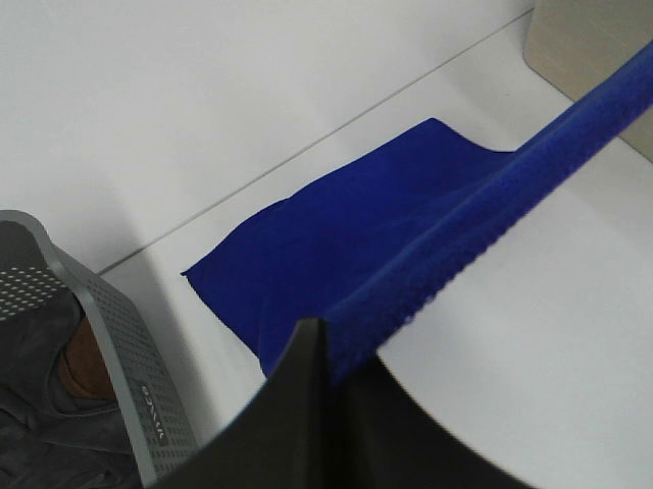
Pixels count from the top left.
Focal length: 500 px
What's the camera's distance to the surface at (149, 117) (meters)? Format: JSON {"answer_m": 0.670}
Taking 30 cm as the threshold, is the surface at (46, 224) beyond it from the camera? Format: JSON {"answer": true}
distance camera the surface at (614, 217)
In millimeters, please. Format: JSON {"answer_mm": 546}
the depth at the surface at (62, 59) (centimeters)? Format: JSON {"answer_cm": 72.8}
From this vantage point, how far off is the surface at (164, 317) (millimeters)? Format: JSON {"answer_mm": 559}
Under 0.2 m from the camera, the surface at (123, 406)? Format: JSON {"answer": false}
